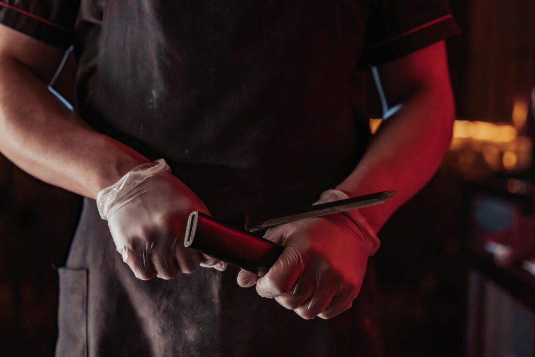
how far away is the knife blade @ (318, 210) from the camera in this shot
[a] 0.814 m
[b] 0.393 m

[a] 0.814 m

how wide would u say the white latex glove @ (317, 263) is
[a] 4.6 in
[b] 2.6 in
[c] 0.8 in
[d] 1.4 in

[a] 4.6 in

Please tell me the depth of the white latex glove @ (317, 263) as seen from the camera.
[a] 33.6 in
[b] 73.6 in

[a] 33.6 in

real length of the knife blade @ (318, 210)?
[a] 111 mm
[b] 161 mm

[b] 161 mm

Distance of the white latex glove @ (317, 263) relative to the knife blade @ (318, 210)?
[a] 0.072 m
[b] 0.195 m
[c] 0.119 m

[a] 0.072 m

